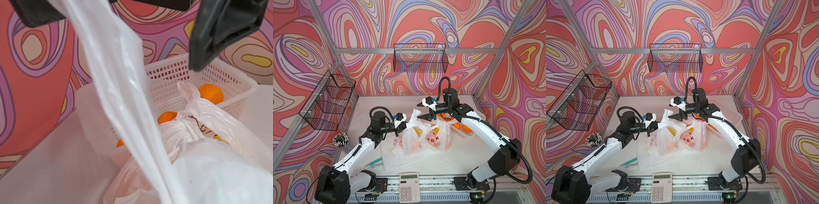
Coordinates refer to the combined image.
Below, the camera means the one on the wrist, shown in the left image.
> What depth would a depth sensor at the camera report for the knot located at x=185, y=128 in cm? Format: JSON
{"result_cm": 29.8}
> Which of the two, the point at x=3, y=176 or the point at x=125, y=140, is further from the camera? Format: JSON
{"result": "point at x=3, y=176"}
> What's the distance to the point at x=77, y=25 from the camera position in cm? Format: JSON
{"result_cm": 7.5}
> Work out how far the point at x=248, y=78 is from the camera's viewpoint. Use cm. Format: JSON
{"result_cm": 47.1}
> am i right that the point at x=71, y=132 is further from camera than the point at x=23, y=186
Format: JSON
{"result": true}
